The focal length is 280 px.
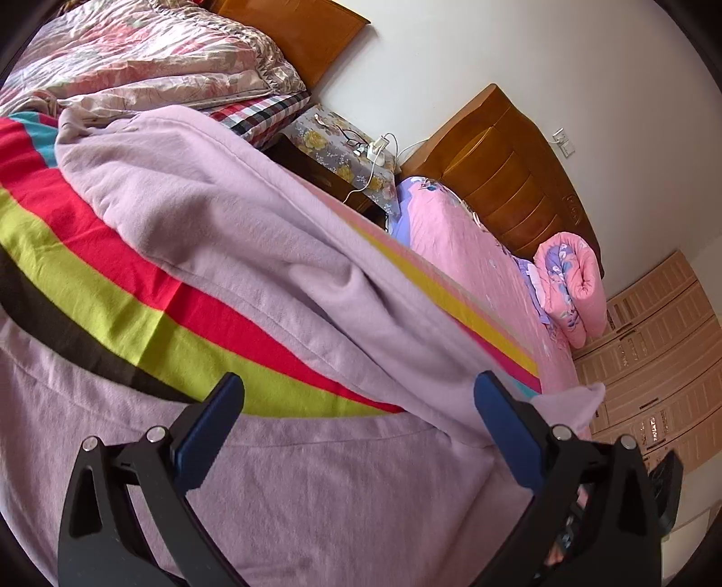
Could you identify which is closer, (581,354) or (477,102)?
(477,102)

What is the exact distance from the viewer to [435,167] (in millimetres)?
1215

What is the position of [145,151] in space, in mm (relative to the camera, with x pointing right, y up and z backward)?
(-222, 152, -192)

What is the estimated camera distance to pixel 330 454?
19.7cm

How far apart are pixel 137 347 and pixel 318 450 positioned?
154 millimetres

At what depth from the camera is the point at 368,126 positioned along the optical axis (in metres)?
1.221

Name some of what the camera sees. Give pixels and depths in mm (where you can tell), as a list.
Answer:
- lilac pants [252,253]: 216 mm
- striped sheet [90,253]
- rolled pink blanket [573,285]: 1144 mm

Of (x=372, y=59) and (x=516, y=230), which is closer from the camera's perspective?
(x=372, y=59)

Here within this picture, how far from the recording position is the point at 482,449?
0.279m

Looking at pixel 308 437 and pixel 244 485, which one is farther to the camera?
pixel 308 437

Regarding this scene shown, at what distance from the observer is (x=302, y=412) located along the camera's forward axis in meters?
0.200

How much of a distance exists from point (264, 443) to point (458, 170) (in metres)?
1.361

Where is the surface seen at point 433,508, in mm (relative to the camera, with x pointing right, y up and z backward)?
(74, -213, -217)

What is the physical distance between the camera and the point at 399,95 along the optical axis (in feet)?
3.544

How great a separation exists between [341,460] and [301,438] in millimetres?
40

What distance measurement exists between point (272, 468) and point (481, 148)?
4.608ft

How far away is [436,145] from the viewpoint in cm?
115.3

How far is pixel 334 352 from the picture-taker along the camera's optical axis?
0.779ft
